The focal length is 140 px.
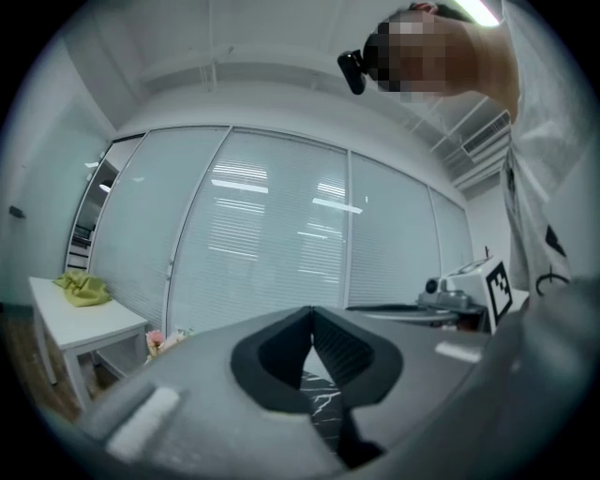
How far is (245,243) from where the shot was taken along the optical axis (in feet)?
2.82

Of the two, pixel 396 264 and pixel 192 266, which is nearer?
pixel 192 266

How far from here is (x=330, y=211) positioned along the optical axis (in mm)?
1020

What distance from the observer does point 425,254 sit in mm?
1093

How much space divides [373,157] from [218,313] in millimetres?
1842

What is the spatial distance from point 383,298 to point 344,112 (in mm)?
2093

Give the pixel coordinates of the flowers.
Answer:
[158, 342]

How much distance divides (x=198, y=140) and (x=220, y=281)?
4.200ft

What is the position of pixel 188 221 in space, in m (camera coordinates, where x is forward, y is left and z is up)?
(0.813, 0.796, 0.121)

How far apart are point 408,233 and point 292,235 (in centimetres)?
103.8

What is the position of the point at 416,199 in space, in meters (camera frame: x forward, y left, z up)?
(1.236, -1.197, 0.426)

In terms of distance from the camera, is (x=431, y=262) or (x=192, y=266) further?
(x=431, y=262)

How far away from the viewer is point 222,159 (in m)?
0.97

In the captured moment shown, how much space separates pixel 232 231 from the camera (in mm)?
864

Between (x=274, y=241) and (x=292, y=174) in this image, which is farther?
(x=292, y=174)

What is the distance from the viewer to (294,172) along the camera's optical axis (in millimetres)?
1052

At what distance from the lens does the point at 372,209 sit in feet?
3.58

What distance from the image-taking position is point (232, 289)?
779mm
